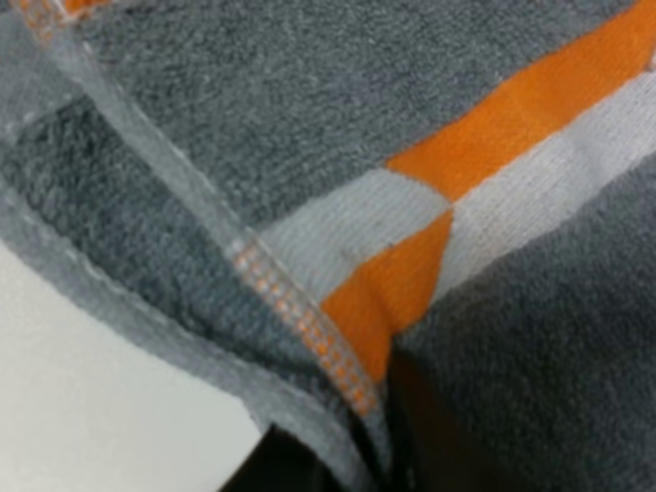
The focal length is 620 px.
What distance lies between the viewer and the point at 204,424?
129 millimetres

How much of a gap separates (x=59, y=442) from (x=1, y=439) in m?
0.010

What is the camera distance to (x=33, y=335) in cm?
12.4

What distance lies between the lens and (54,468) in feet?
0.395

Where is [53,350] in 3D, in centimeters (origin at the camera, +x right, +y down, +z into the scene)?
(-5.5, 2.1, 12.5)

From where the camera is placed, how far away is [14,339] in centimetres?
12.3

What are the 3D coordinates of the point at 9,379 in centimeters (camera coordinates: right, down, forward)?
(-6.2, 2.6, 12.2)

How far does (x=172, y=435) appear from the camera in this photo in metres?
0.127

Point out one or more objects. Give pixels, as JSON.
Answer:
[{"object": "towel", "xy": [337, 132]}]

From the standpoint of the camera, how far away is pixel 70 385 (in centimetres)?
12.4

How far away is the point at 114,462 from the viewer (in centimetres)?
12.3

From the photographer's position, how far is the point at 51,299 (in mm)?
126

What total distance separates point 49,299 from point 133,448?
0.112 ft
